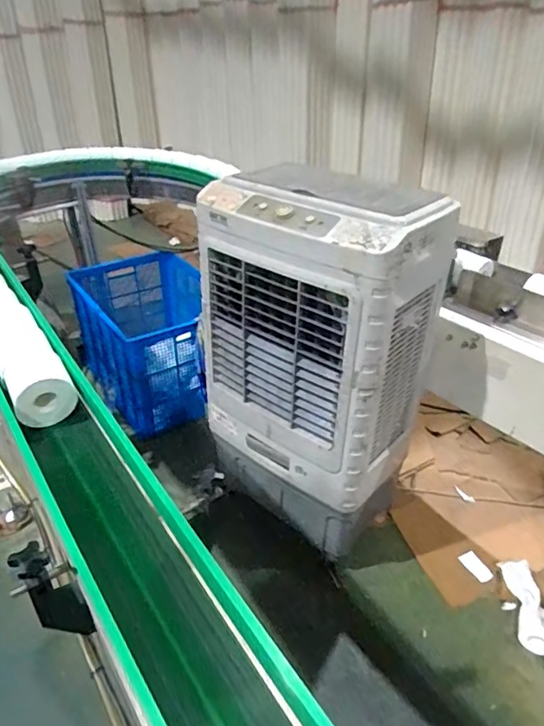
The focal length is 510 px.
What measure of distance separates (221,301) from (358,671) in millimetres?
1080

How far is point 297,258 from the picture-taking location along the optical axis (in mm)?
1184

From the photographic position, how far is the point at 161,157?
6.666 ft

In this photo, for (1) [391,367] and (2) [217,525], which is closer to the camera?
(1) [391,367]

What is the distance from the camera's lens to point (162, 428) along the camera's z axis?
7.046 feet

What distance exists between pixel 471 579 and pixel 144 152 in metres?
1.924

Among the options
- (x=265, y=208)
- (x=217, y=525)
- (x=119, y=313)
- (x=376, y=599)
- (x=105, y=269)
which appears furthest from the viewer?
(x=119, y=313)

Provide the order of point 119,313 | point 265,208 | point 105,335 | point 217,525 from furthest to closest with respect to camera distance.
point 119,313 → point 105,335 → point 217,525 → point 265,208

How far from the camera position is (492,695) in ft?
4.473

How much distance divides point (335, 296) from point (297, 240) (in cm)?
15.3

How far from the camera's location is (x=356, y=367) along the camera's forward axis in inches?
45.89

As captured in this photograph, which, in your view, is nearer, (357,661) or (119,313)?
(357,661)

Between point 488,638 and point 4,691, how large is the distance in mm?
1329

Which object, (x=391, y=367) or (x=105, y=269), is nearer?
(x=391, y=367)

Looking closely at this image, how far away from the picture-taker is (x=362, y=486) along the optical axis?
4.639ft

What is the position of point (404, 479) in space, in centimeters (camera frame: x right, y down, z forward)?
(49.8, 43.7, 191.8)

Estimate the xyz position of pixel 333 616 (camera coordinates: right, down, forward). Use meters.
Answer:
(0.181, 0.741, 1.496)

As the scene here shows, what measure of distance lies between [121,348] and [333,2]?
1.904 metres

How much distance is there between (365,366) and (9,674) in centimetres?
123.6

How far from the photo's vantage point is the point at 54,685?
1346mm

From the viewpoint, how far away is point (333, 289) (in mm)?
1168

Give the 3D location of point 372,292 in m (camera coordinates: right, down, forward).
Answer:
(0.209, -0.146, 1.062)

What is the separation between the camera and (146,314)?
263.2cm
